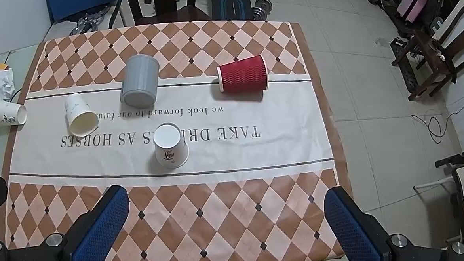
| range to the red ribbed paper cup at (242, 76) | 56.1 cm |
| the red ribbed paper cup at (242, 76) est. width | 7.6 cm |
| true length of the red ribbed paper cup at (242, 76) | 11.5 cm |
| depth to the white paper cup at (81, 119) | 49.8 cm |
